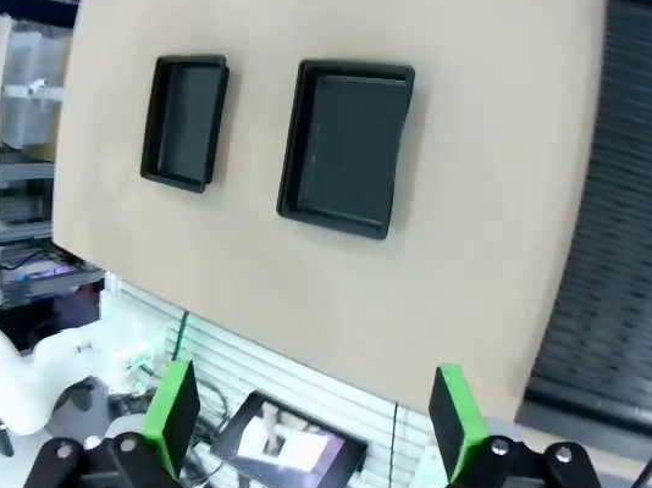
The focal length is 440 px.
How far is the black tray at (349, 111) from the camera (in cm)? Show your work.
Physical span ≈ 18.6 cm
Edges: (331, 227), (358, 62)
Apparent span = √((358 - 331)² + (227 - 62)²) = 167 px
Depth = focal length × physical span / apparent span = 440 × 18.6 / 167 = 49.0 cm
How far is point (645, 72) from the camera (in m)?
0.300
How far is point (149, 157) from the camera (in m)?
0.631
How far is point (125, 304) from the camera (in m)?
0.957
